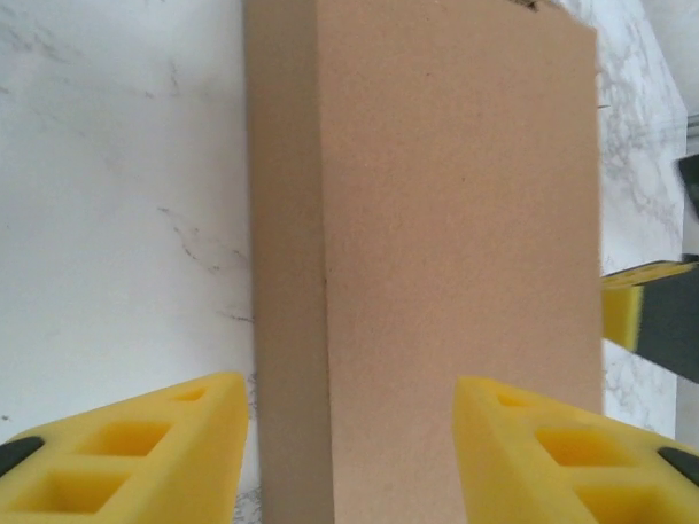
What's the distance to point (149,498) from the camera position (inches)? approx. 2.1 in
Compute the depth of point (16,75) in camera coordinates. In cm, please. approx. 12.2 cm
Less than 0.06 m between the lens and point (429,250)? no
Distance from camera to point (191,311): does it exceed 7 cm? yes
